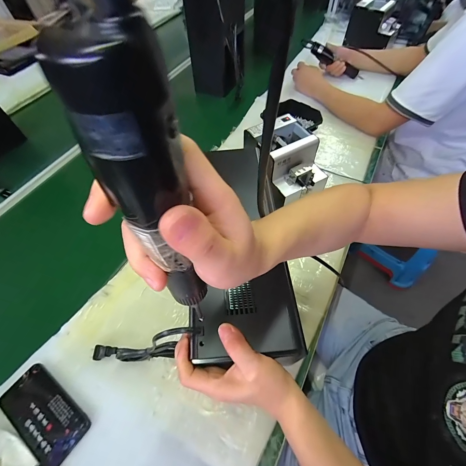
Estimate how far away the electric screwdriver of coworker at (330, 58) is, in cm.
91.5
